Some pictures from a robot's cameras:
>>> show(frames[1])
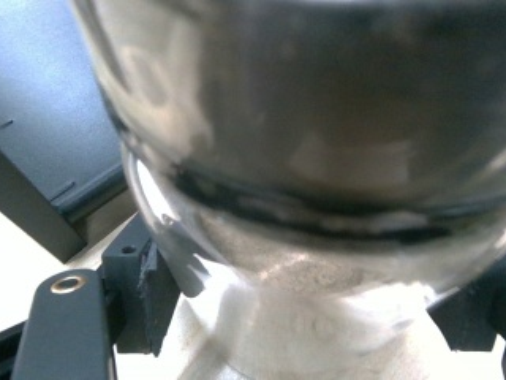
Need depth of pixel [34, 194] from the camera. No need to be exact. About 4 in.
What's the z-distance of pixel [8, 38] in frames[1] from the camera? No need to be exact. About 7 in.
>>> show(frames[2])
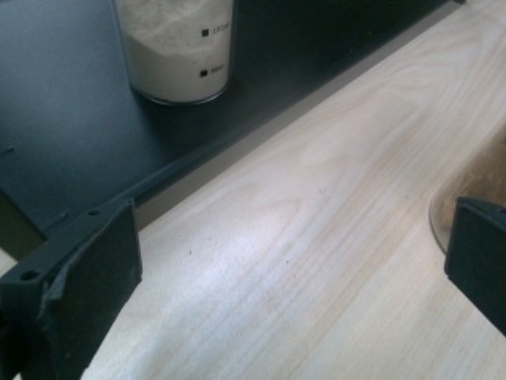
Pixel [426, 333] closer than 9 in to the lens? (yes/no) Yes.
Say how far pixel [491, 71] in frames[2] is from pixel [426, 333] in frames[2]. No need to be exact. About 8 in.
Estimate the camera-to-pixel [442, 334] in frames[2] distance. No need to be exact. About 5 in.
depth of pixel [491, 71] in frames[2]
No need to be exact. About 10 in.
